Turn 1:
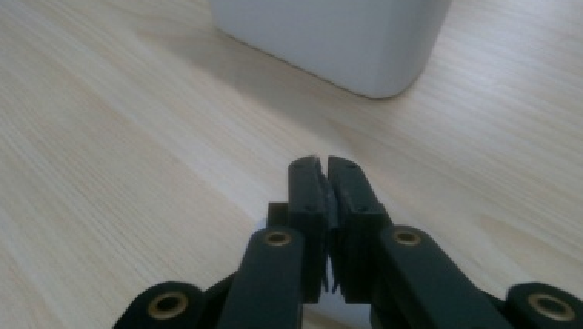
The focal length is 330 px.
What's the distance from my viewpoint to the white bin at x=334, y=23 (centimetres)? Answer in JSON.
{"estimate_cm": 16.3}
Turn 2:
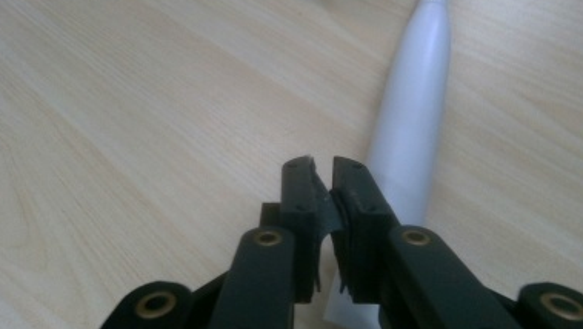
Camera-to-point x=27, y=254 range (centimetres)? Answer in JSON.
{"estimate_cm": 14.2}
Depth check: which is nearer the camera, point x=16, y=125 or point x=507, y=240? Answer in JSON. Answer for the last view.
{"estimate": "point x=507, y=240"}
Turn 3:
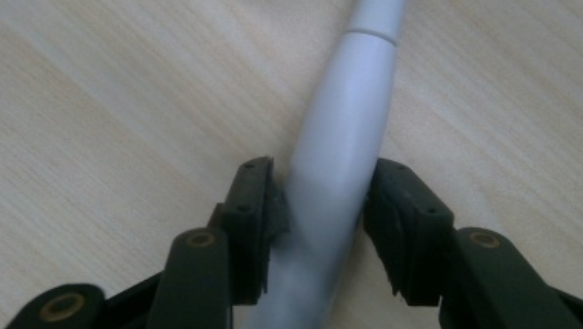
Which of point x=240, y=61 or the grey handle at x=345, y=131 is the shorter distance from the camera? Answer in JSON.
{"estimate": "grey handle at x=345, y=131"}
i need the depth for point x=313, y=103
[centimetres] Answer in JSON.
{"estimate_cm": 9.1}
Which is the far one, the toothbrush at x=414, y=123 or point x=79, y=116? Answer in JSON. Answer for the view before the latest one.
{"estimate": "point x=79, y=116"}
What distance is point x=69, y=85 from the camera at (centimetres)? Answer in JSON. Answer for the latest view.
{"estimate_cm": 11.7}
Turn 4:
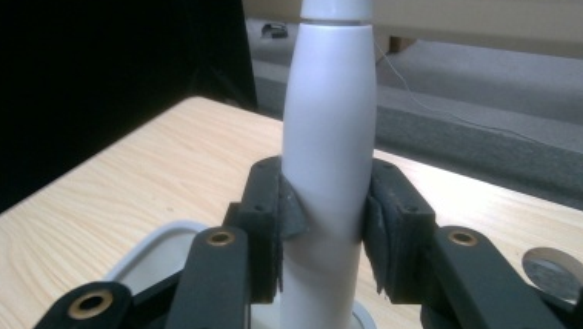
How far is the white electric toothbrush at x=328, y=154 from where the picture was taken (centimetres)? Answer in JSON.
{"estimate_cm": 8.4}
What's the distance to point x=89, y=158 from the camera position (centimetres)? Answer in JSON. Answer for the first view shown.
{"estimate_cm": 17.8}
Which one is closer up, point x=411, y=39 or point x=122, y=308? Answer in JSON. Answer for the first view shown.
{"estimate": "point x=122, y=308"}
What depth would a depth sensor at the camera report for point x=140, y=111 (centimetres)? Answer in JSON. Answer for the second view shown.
{"estimate_cm": 16.8}
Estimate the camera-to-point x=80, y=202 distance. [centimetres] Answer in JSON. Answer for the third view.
{"estimate_cm": 12.2}
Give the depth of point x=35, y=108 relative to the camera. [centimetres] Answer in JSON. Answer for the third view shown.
{"estimate_cm": 11.8}
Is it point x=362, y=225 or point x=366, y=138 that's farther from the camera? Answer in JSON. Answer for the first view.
{"estimate": "point x=366, y=138"}
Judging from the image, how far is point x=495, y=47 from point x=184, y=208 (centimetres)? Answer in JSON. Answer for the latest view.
{"estimate_cm": 132.8}
